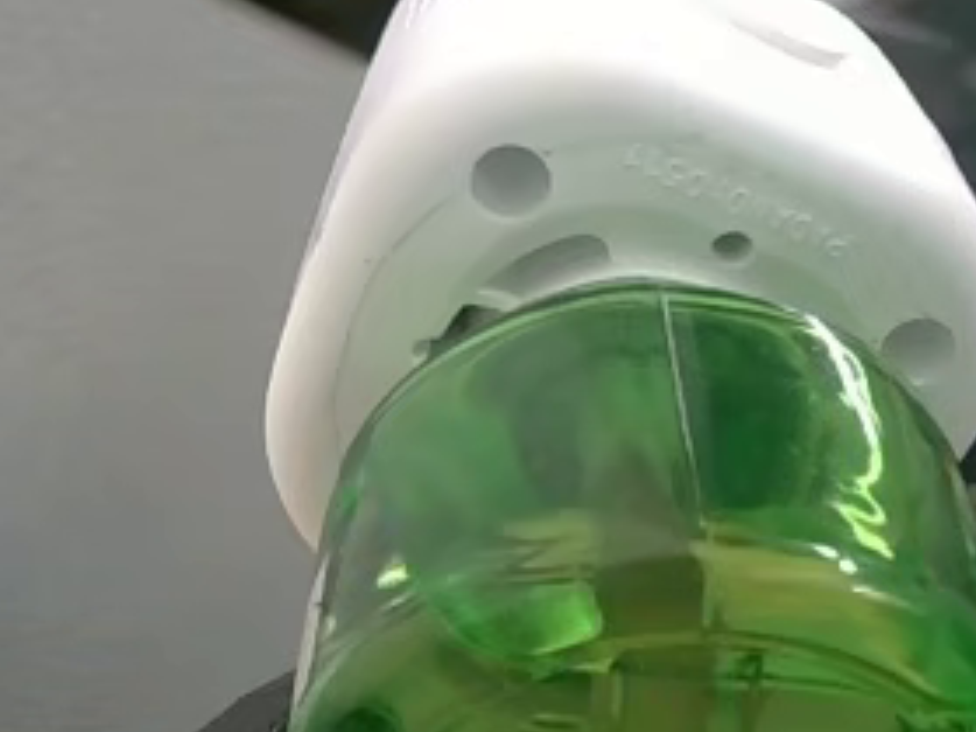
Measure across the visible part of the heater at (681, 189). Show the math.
True size ≈ 5.0 cm
Endpoints: (308, 241), (945, 153)
Size in the image = √((945 − 308)² + (241 − 153)²) = 643 px
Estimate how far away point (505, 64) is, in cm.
9.5
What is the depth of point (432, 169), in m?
0.098
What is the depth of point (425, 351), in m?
0.103
